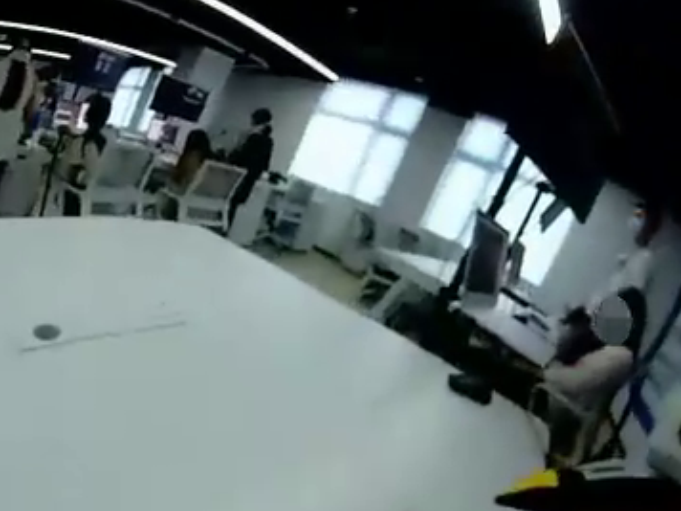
point <129, 71> camera distance (millimeters)	5463
distance camera to the tabletop located at <33, 433> (millimeters)	260
closest to lens, point <530, 358> or point <98, 490>	point <98, 490>
